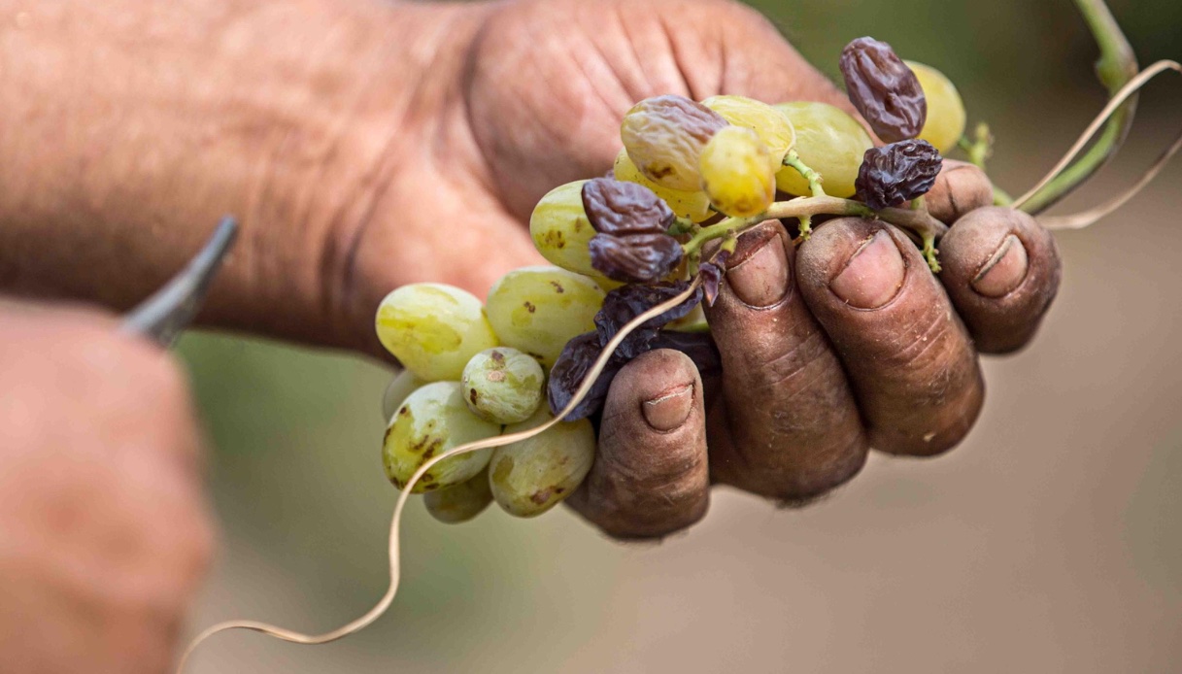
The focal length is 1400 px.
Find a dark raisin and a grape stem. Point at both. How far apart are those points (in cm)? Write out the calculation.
Dark raisin: at (883, 88), depth ≈ 22.1 cm
Grape stem: at (828, 208), depth ≈ 21.6 cm
Difference in the image plane ≈ 2.2 cm
Depth difference = 22.1 − 21.6 = 0.5 cm
Total distance = √(difference in the image plane² + depth difference²) = √(2.2² + 0.5²) = 2.3 cm
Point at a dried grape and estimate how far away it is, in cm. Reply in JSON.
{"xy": [669, 139], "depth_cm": 20.4}
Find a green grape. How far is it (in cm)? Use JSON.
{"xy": [543, 310], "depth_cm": 22.5}
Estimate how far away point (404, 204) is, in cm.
31.7
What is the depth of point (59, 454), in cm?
14.8
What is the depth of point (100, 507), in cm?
14.8
